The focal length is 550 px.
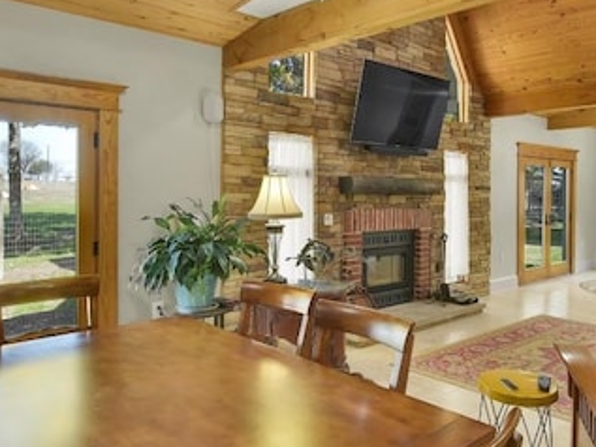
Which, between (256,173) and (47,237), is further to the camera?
(256,173)

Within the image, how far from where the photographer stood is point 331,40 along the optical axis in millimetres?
3699

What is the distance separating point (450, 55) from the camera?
6563mm

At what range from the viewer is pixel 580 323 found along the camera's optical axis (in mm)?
5538

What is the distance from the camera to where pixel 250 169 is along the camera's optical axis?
4707 millimetres

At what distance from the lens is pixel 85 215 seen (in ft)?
12.6

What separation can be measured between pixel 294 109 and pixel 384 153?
1.28 m

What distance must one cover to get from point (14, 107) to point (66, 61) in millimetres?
469

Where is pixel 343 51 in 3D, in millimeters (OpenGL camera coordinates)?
(466, 1732, -5356)

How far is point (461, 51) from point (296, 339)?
5.24 m

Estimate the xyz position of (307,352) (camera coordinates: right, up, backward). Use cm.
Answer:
(4, -47, -205)

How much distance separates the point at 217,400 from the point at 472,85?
20.2 feet

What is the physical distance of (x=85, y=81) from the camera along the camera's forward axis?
3.73m

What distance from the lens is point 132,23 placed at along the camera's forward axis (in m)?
3.91

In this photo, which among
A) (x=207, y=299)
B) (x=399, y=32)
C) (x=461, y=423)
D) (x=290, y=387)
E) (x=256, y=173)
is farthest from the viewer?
(x=399, y=32)

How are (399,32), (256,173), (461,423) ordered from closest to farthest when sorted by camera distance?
(461,423) → (256,173) → (399,32)

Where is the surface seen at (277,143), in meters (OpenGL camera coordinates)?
(-0.17, 0.73, -4.93)

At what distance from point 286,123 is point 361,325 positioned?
3303 mm

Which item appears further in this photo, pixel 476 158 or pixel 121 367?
pixel 476 158

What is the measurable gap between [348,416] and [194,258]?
2.31m

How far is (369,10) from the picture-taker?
3363 millimetres

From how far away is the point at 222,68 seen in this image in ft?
14.6
